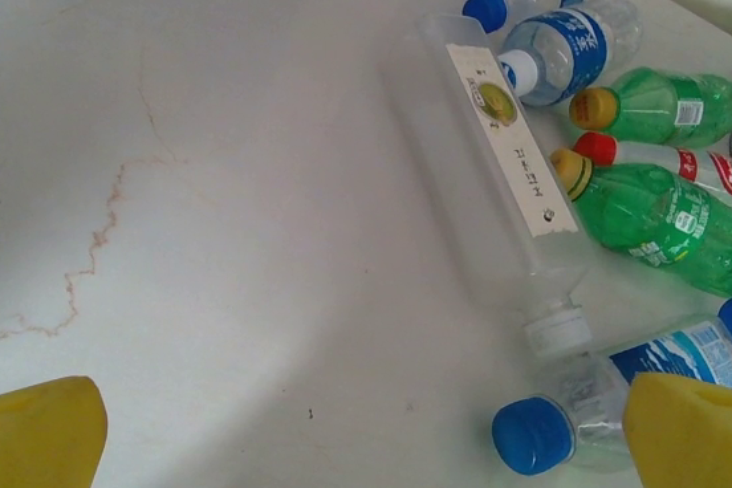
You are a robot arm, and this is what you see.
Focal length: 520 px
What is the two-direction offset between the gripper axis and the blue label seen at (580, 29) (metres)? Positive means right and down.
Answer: 0.150, -0.029
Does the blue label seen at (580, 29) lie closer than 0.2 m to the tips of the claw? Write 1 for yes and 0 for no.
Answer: 0
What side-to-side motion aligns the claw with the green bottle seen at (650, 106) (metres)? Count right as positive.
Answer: 0.209
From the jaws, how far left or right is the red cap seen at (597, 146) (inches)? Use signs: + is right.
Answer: 6.5
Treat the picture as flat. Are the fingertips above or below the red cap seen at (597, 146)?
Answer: below
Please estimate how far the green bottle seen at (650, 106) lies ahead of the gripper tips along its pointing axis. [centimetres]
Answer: 30.0
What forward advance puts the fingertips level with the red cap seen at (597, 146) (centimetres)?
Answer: 27.9
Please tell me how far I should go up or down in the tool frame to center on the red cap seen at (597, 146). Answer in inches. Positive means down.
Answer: 1.8
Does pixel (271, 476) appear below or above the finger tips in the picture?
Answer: below
